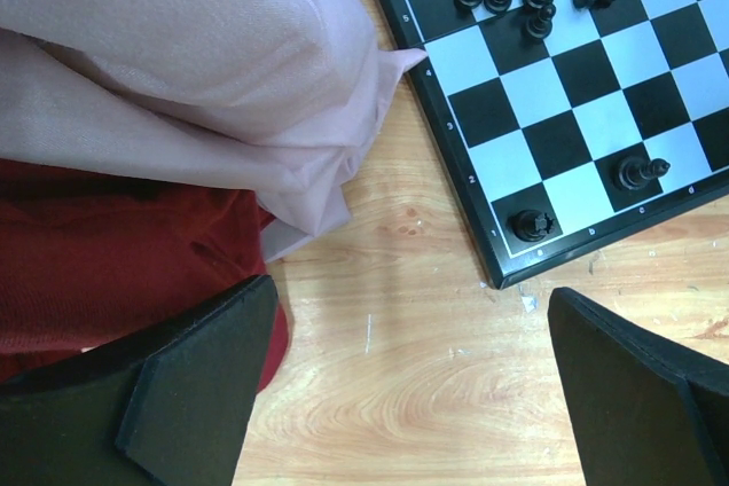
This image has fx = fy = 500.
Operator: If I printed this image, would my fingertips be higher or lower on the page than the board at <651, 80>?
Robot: lower
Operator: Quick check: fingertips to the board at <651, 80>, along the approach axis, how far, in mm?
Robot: ~168 mm
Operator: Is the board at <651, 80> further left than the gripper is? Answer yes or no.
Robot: no
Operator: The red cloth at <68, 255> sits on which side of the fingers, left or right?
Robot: left
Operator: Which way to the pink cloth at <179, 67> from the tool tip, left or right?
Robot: left
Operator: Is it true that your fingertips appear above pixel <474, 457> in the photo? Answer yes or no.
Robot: yes
